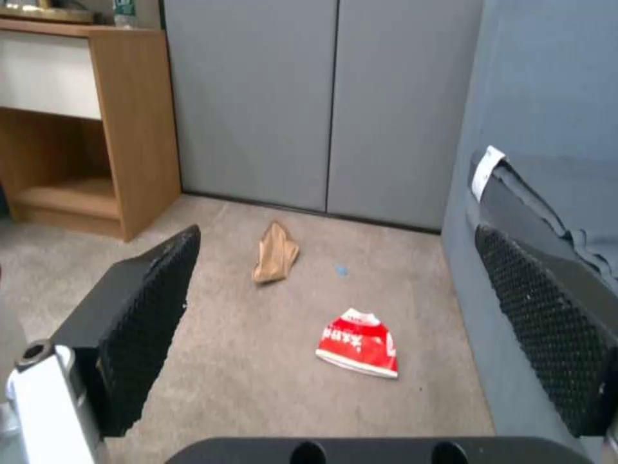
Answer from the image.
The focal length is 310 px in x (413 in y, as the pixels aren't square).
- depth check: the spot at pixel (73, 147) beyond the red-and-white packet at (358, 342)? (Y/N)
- Y
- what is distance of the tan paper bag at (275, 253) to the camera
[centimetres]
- ~93.1 centimetres
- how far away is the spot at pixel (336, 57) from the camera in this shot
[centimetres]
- ~102.1 centimetres
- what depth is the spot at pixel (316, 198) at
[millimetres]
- ~1188 millimetres
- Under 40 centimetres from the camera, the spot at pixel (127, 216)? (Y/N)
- N
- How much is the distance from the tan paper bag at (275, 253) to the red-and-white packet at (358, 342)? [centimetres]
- ~34.8 centimetres
